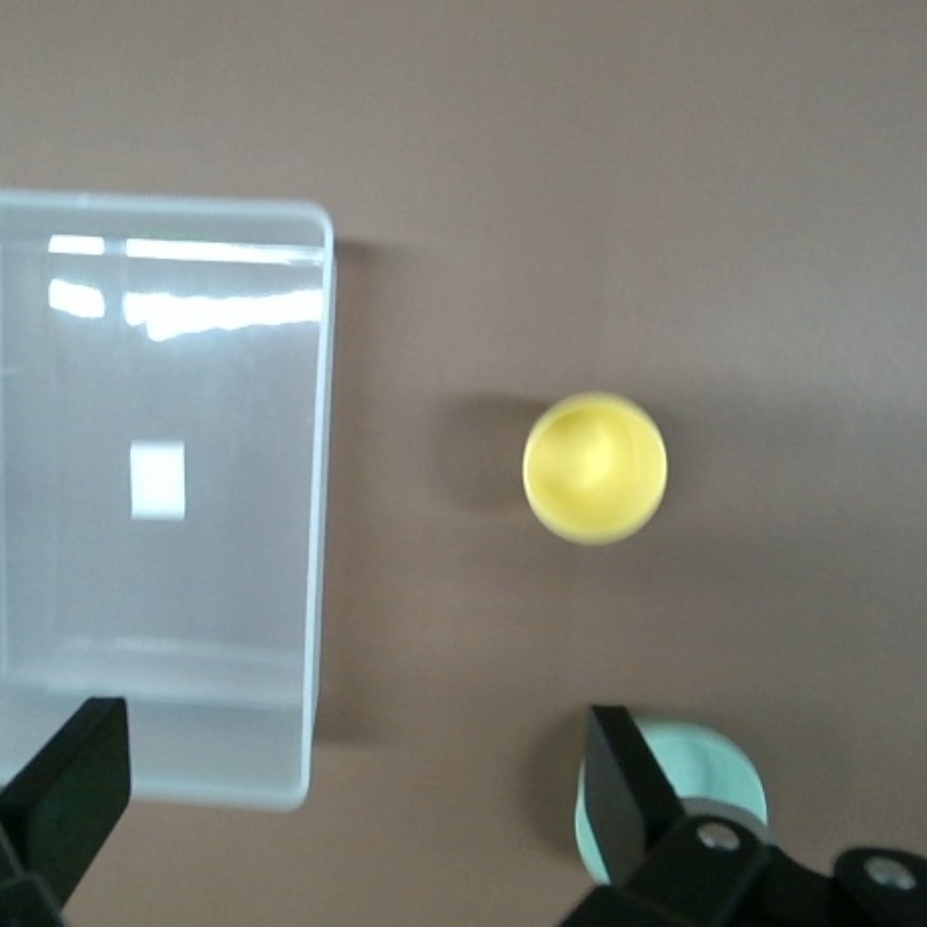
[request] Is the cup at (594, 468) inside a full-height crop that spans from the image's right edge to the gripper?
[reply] yes
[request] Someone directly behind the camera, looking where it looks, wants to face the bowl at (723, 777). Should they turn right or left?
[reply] right
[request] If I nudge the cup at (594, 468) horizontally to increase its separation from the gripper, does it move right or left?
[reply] right
